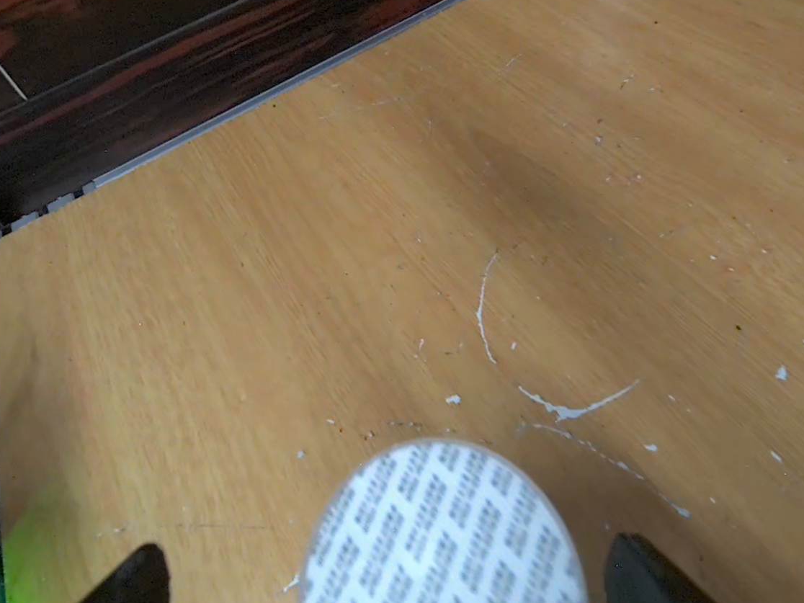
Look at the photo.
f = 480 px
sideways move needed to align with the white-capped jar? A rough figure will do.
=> Just about 1 centimeter to the right.
